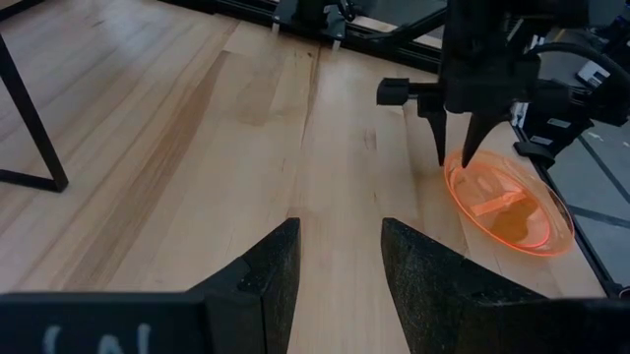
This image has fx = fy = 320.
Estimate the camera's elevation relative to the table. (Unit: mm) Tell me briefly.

The camera is at 239 mm.

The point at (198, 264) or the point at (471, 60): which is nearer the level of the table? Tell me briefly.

It's the point at (198, 264).

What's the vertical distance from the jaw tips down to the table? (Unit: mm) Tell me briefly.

The tips are 150 mm up.

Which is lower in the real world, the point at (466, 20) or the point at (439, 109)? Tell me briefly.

It's the point at (439, 109).

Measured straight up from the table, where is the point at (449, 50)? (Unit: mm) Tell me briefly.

It's 132 mm up.

